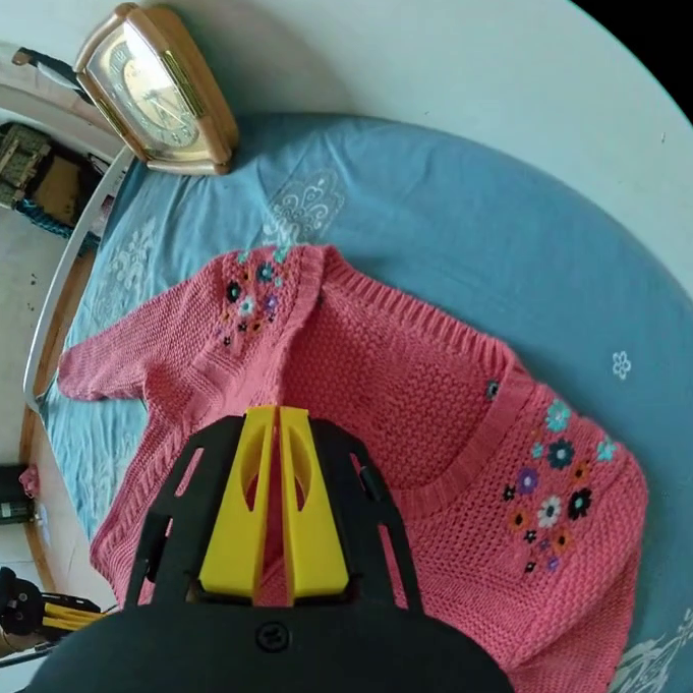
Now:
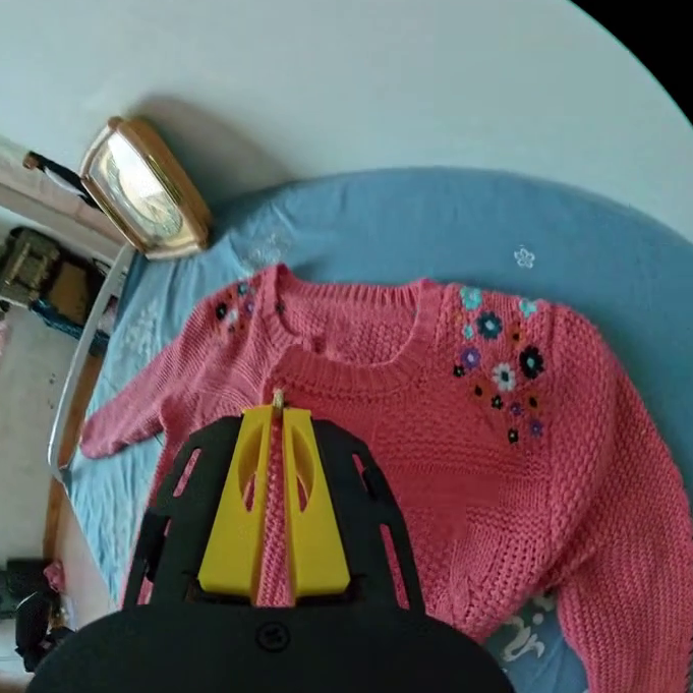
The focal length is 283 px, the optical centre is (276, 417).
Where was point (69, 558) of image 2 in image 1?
[44, 465]
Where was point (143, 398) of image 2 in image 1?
[128, 350]
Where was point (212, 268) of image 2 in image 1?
[229, 201]
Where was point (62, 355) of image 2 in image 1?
[46, 256]
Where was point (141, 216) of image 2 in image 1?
[147, 119]
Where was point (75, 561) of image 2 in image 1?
[50, 470]
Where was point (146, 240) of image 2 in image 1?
[149, 147]
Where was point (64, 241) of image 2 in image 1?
[57, 135]
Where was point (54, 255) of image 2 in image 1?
[44, 151]
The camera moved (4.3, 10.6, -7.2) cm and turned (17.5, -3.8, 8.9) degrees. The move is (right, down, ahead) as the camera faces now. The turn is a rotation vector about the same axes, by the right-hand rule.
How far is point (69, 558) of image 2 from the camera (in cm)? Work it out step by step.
Match in image 1: (44, 465)
Lens distortion: too large to triangulate
Estimated depth ~ 243.0 cm
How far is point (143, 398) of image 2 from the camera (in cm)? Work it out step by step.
Match in image 1: (128, 350)
Lens distortion: too large to triangulate
Estimated depth ~ 55.3 cm
